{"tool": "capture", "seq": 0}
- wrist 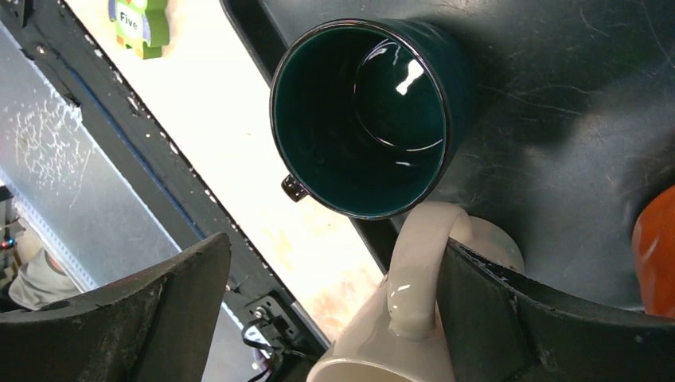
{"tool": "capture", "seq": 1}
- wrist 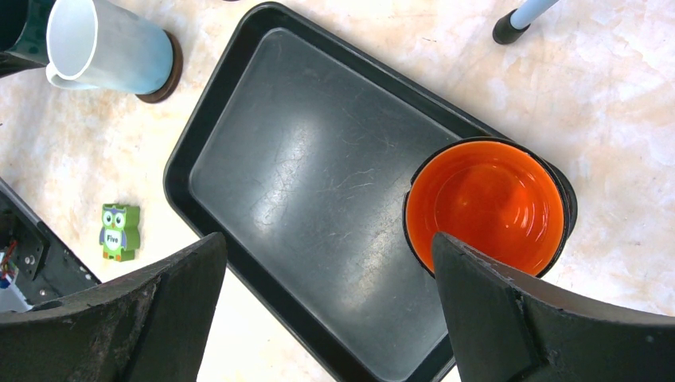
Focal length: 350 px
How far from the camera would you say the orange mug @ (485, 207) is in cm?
Around 26.4 centimeters.

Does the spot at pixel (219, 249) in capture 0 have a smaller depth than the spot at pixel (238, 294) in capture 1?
Yes.

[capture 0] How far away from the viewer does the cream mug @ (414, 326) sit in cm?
Around 12.7 centimeters.

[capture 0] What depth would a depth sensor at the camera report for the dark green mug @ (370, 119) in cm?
Around 23.0 centimeters.

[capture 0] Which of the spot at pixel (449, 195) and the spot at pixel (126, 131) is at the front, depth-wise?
The spot at pixel (449, 195).

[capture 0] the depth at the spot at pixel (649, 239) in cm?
Around 15.9 centimeters.

